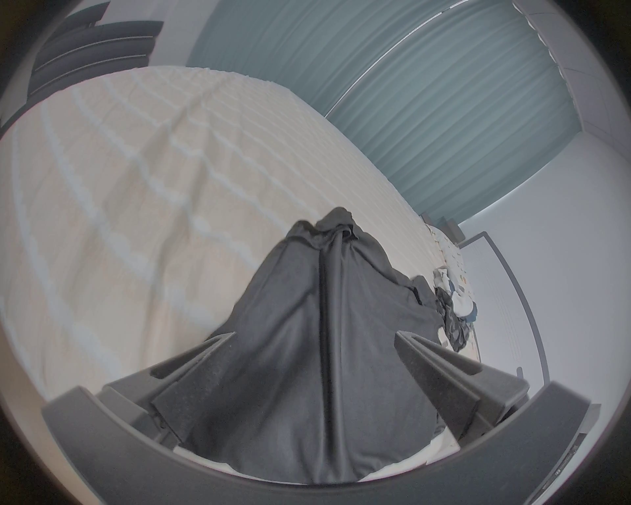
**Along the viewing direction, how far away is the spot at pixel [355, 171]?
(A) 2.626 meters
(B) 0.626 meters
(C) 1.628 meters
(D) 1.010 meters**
B

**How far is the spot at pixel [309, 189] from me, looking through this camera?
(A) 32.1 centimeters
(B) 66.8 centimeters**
A

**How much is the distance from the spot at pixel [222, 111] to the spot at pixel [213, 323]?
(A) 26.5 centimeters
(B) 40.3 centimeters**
B

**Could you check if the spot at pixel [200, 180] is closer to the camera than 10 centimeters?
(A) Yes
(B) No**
B

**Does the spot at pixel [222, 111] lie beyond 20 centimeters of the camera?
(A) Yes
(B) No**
A

